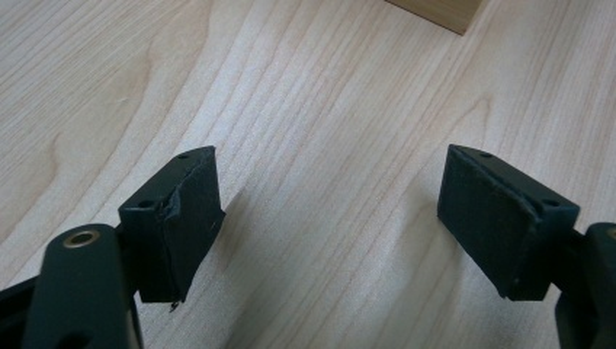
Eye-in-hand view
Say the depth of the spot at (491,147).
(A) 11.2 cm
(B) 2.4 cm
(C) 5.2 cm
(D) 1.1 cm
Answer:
A
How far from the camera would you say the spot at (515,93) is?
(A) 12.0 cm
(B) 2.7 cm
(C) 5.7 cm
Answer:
A
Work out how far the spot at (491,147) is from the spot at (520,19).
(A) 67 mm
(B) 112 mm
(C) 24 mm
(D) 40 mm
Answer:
A
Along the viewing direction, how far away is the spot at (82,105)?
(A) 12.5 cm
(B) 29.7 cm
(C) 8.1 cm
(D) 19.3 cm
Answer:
A
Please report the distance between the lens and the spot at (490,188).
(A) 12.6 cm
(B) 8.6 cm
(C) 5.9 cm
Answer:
C
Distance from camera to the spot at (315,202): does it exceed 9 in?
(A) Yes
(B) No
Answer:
B
